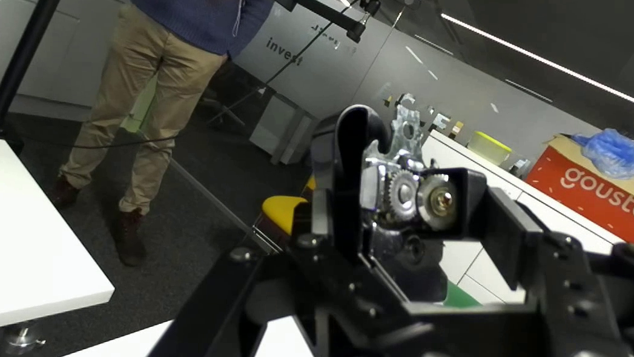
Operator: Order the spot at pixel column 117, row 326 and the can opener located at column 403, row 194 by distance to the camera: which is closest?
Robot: Pretty sure it's the can opener located at column 403, row 194.
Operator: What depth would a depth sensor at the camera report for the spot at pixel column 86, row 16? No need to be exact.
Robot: Depth: 2.5m.
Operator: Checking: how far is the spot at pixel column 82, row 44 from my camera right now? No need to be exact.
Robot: Looks like 2.6m.
